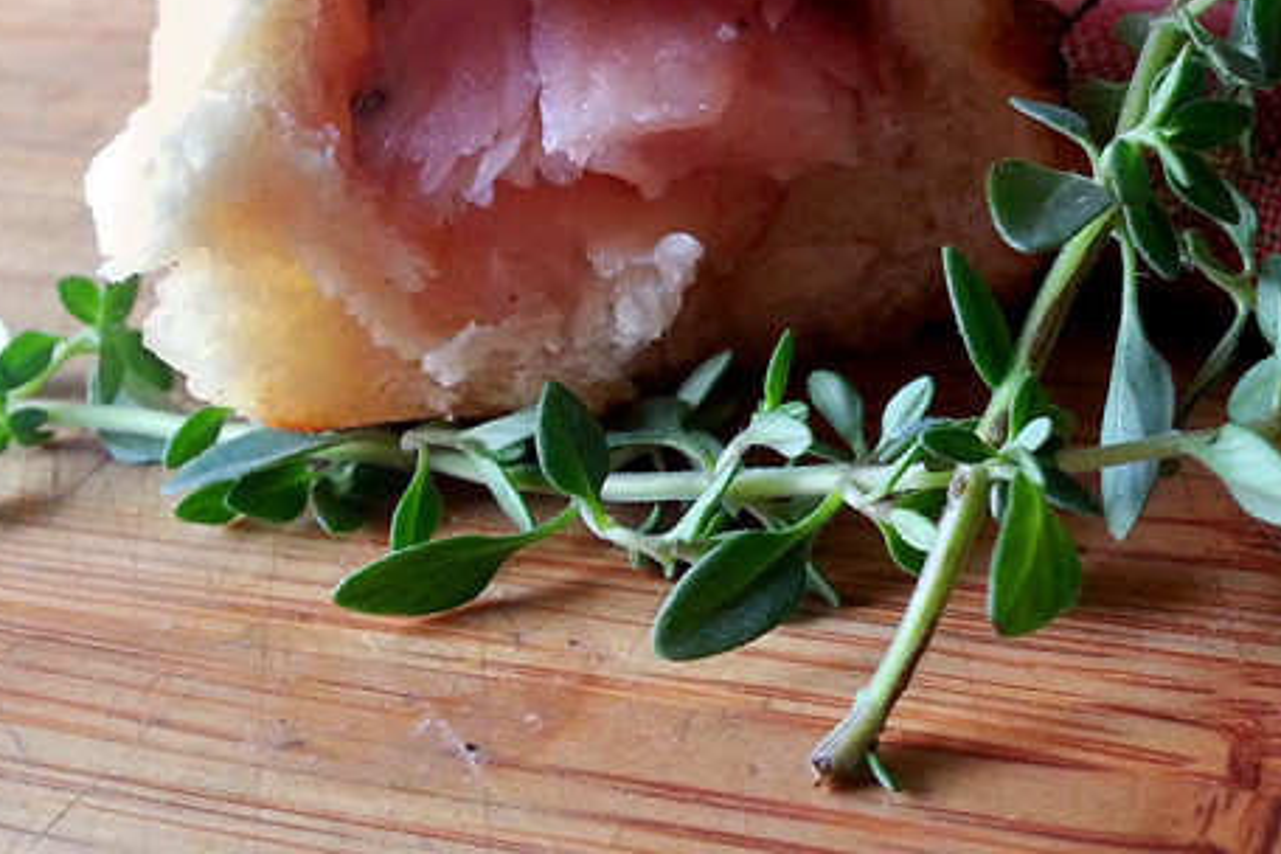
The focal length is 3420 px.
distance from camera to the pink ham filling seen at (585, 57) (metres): 0.244
